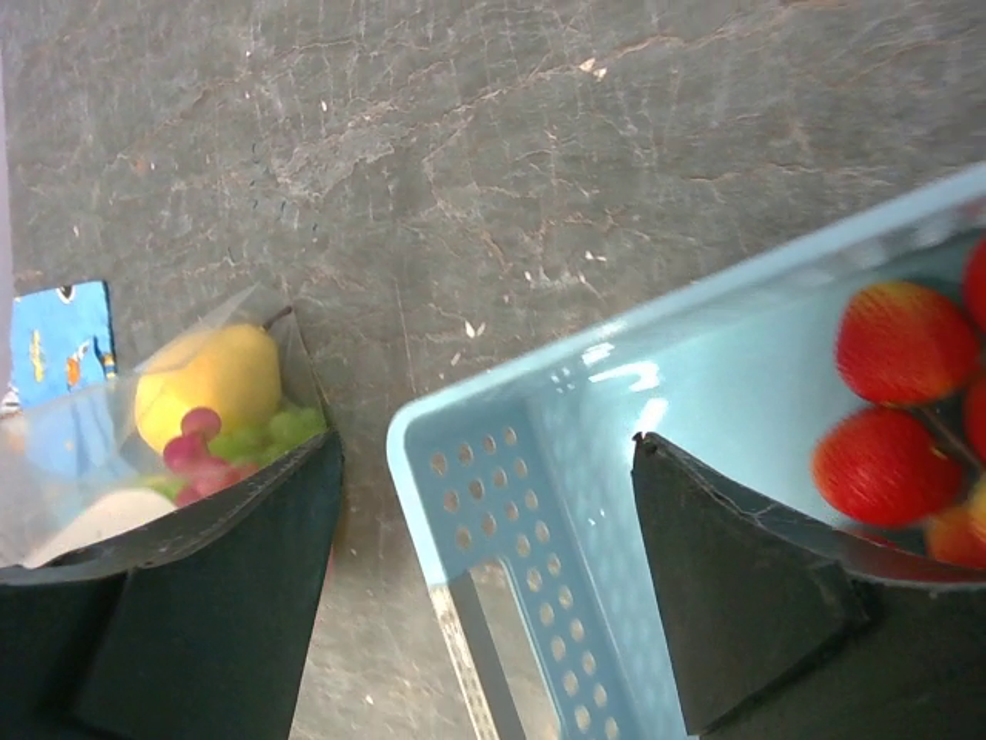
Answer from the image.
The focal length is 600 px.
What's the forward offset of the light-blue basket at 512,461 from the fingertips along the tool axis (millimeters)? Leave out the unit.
55

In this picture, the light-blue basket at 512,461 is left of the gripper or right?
right

